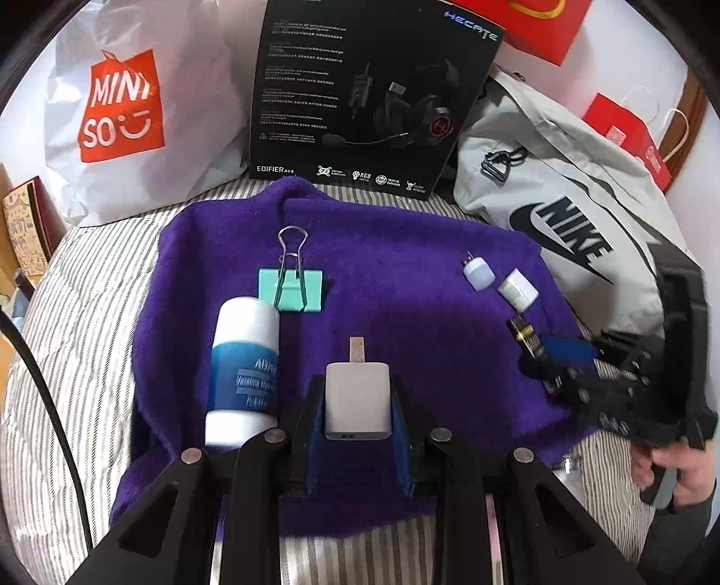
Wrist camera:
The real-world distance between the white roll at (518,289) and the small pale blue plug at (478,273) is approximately 1.6 inches.
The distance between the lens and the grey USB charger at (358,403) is 4.0 inches.
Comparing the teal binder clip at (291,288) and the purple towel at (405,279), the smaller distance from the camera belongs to the teal binder clip.
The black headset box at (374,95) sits 7.6 inches from the camera.
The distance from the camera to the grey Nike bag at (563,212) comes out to 8.6 inches.
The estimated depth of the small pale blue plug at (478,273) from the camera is 8.7 inches.
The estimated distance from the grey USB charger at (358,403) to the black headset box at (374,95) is 9.9 inches.
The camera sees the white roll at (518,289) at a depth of 8.5 inches.
